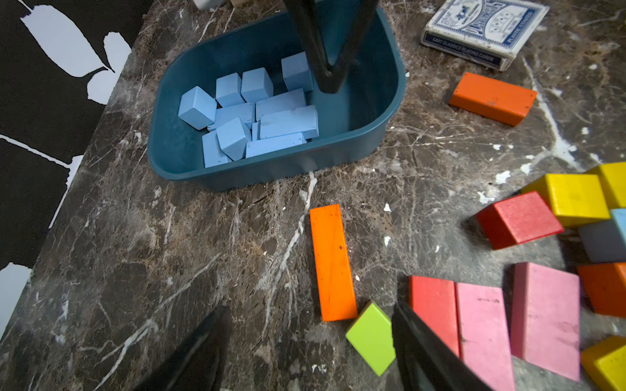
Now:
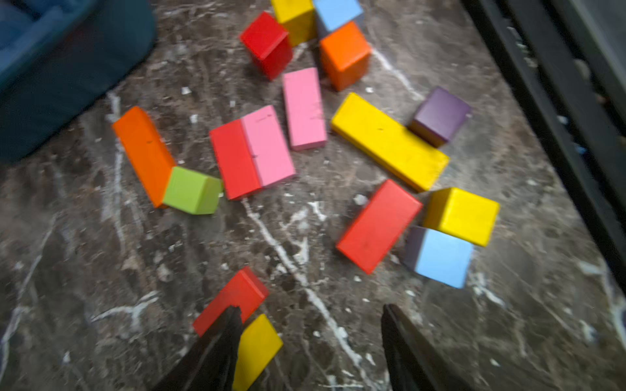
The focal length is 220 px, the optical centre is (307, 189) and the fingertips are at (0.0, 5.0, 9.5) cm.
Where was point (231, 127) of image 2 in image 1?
[440, 286]
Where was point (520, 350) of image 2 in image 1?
out of view
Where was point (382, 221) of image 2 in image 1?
out of view
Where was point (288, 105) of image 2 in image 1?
[525, 302]
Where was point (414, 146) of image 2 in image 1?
out of view
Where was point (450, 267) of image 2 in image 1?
out of view
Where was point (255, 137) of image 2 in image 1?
[470, 317]
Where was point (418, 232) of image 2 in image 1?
out of view
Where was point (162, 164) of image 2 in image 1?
[346, 278]
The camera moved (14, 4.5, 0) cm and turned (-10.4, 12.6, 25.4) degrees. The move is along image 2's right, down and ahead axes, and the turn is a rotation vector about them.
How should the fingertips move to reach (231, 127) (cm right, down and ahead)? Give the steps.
In image 1: (440, 286)
Lens distortion: small
With the camera's turn undone = (440, 286) rotated by (10.4, -12.6, -25.4) degrees = (394, 189)
Disparity in x = 394 - 231 = 163 px
Pixels from centre = 394 - 307 = 87 px
Depth = (focal length * move right - pixels from centre * move ahead) / disparity = (220 * 14 - 87 * 0) / 163 = (3080 - 0) / 163 = 3080 / 163 = 18.9 cm
Right of the camera: about -6.5 cm
Down from the camera: about -5.0 cm
Offset = (right, down, depth) - fingertips = (-6.5, -5.0, 18.9) - (0.0, 5.0, 9.5) = (-6.5, -10.0, 9.4) cm
Between the fingers? no
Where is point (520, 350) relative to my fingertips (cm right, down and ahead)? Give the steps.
In image 1: out of view, so can't triangulate
Depth: about 16.1 cm
Right of the camera: about 15.6 cm
Down from the camera: about 11.1 cm
Offset = (right, down, depth) - fingertips = (15.6, 11.1, 16.1) - (0.0, 5.0, 9.5) = (15.6, 6.1, 6.6) cm
Between the fingers? no
